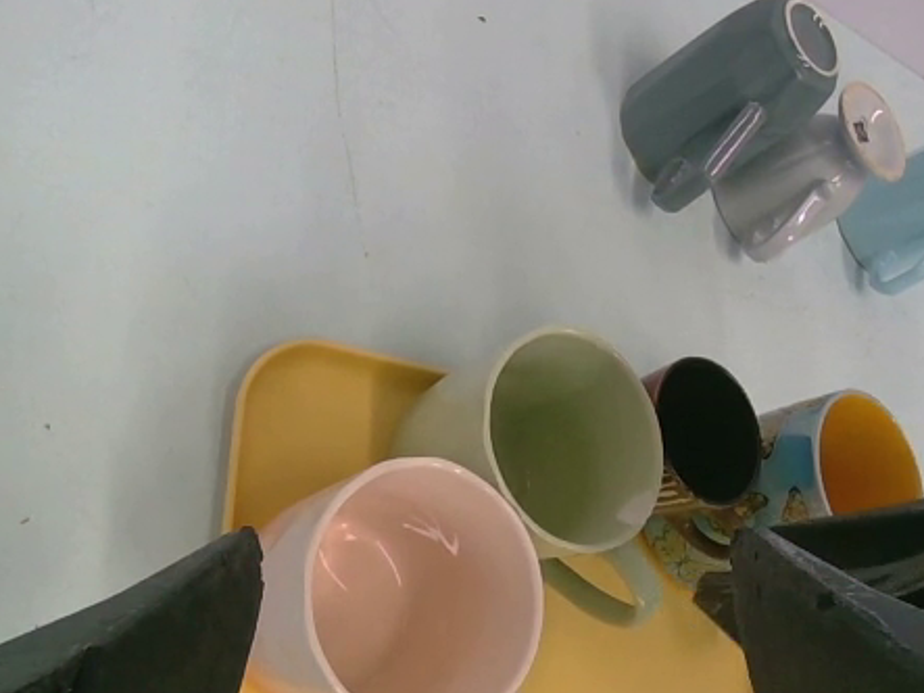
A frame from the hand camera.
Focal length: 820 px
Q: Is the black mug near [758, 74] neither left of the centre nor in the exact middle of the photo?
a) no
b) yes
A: b
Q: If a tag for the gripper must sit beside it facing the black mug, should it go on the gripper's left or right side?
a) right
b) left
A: a
